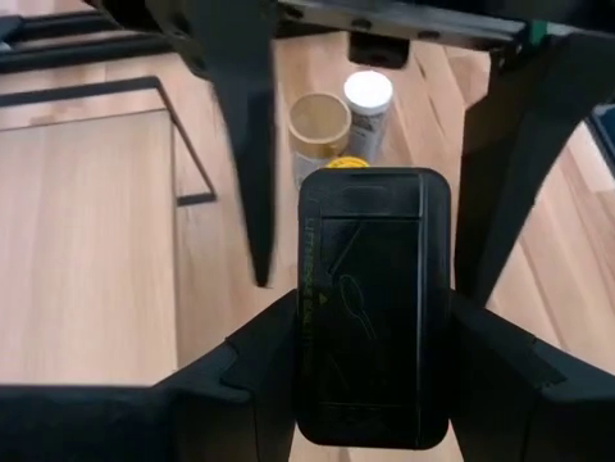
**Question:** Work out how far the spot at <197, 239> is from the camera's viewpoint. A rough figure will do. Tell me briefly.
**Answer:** Depth: 18 inches.

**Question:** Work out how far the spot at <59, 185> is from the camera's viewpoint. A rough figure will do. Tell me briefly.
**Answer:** Depth: 12 inches.

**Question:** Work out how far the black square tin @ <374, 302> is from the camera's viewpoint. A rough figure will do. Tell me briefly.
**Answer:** Depth: 3 inches.

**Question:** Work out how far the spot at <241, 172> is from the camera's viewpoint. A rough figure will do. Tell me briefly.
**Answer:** Depth: 4 inches.

